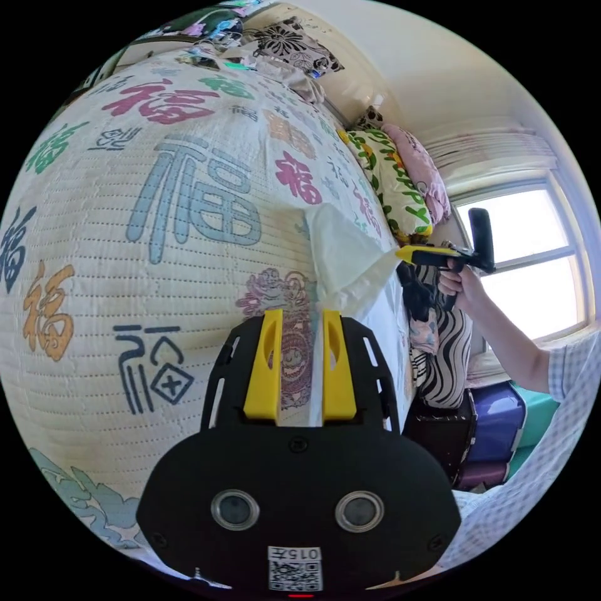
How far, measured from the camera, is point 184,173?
0.12 metres

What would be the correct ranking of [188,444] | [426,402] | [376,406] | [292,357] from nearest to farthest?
[188,444] → [376,406] → [292,357] → [426,402]

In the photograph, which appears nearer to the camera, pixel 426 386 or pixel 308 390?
pixel 308 390

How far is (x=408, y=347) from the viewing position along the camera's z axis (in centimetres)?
69.5

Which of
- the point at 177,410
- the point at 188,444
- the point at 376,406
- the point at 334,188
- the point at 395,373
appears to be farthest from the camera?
the point at 395,373

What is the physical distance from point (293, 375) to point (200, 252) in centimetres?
16.0

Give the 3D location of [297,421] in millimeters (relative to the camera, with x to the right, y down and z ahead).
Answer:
(-7, 136, 186)

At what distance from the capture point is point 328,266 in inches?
9.98

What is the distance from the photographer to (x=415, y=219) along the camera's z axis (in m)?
0.81

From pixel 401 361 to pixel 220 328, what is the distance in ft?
1.95

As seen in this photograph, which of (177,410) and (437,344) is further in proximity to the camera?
(437,344)

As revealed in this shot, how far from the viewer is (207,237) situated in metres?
0.14

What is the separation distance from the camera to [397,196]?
2.686ft

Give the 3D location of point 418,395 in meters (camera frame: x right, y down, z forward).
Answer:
(0.616, 0.472, 0.751)

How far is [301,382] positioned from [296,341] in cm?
5.0

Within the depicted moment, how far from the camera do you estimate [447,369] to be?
0.67 meters

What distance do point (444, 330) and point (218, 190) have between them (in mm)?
1070

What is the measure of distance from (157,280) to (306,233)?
21.9cm

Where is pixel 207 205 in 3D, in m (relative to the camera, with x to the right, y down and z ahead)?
(-0.097, -0.104, 0.145)

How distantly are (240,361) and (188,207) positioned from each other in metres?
0.15

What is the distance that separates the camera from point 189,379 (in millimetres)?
114

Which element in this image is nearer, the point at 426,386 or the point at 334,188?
the point at 334,188

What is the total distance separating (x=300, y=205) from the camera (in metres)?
0.27
